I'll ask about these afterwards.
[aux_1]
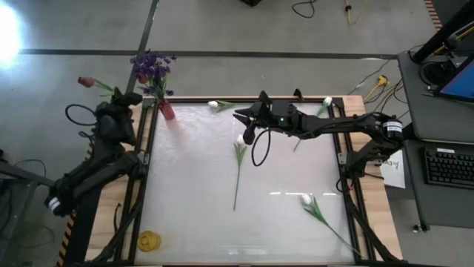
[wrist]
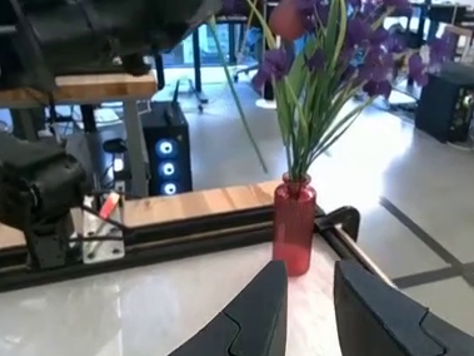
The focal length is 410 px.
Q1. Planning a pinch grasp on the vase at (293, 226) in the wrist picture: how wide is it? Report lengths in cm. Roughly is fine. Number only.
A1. 5

